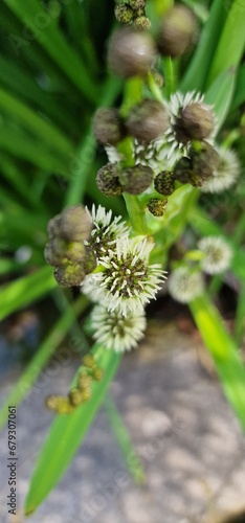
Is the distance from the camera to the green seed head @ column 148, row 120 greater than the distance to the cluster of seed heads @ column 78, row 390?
no

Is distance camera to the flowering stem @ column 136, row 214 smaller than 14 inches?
yes

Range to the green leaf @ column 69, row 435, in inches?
roughly 11.1 inches

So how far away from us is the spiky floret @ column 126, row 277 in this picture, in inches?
roughly 8.0 inches

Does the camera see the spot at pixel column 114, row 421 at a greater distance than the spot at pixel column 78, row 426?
yes

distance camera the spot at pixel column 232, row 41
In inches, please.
roughly 9.6 inches

